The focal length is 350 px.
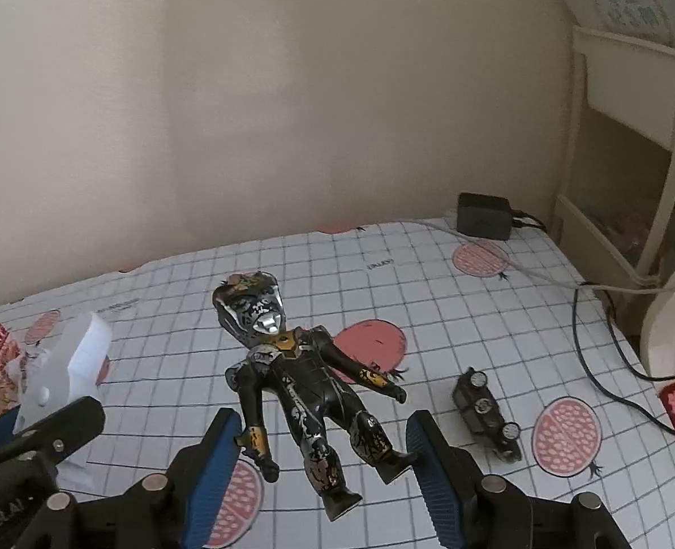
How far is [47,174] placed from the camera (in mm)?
386

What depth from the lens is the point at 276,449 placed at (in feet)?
0.732

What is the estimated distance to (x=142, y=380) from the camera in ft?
0.920

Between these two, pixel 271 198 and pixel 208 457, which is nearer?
pixel 208 457

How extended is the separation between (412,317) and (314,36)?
0.341 m

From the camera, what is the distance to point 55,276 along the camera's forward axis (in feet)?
1.616

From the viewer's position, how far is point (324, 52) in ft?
1.191

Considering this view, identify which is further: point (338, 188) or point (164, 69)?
point (338, 188)

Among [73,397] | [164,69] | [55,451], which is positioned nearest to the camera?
[55,451]

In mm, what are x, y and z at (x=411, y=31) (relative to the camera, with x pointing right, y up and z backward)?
(94, 303, -350)

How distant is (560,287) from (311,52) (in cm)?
39.0

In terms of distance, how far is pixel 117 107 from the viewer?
1.177 feet

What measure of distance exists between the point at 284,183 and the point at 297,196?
2.7 cm

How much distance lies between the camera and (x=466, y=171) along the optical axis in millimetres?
472

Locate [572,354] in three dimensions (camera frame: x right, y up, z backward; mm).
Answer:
(216, -64, -261)

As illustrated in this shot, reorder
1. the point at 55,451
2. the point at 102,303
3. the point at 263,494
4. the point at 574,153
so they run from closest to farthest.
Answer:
the point at 55,451, the point at 263,494, the point at 102,303, the point at 574,153

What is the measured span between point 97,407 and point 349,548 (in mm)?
165

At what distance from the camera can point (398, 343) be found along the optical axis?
0.953 feet

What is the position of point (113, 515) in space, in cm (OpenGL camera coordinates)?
(-5.0, -5.2, -5.2)

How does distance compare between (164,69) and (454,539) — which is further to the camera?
(164,69)

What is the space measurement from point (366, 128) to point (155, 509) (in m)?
0.452

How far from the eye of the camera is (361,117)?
42.0cm

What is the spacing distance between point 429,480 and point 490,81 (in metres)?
0.482
